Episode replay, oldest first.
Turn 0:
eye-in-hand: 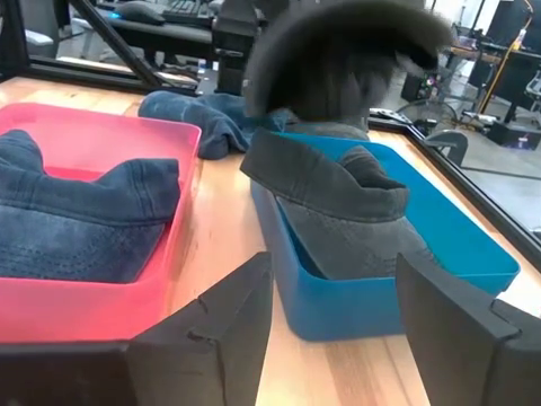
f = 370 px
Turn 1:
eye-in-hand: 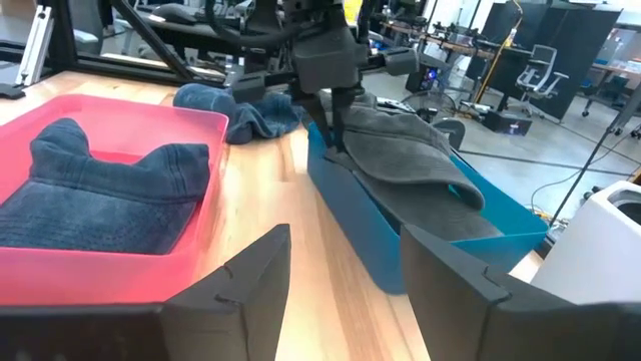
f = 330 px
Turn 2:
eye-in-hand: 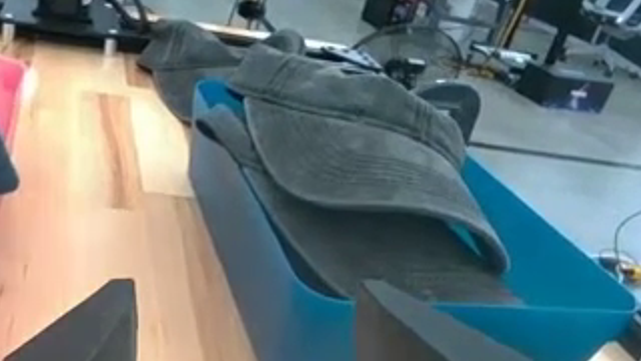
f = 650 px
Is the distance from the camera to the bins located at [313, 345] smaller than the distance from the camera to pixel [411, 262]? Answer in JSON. {"value": true}
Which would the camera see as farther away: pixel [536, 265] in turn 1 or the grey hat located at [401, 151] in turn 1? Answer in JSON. {"value": "pixel [536, 265] in turn 1"}
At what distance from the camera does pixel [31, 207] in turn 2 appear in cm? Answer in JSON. {"value_cm": 38}
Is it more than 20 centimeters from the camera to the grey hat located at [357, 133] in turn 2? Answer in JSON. {"value": true}
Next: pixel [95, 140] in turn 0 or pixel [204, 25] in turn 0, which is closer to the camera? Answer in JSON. {"value": "pixel [95, 140] in turn 0"}
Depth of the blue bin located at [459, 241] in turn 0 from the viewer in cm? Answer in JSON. {"value_cm": 33}
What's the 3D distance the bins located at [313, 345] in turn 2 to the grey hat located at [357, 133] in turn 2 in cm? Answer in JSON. {"value_cm": 13}
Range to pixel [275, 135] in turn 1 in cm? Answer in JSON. {"value_cm": 53}
